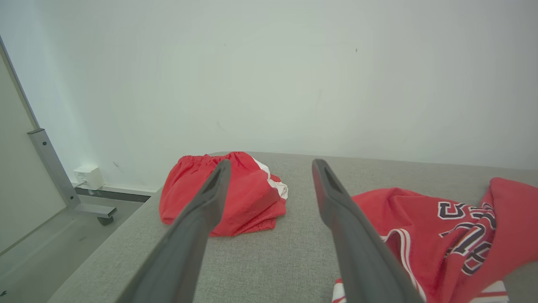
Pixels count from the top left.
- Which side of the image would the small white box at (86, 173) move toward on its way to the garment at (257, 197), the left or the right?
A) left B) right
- B)
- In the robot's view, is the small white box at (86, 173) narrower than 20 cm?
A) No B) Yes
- B)
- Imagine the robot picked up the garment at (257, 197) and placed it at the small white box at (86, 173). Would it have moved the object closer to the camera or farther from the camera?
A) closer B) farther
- B)
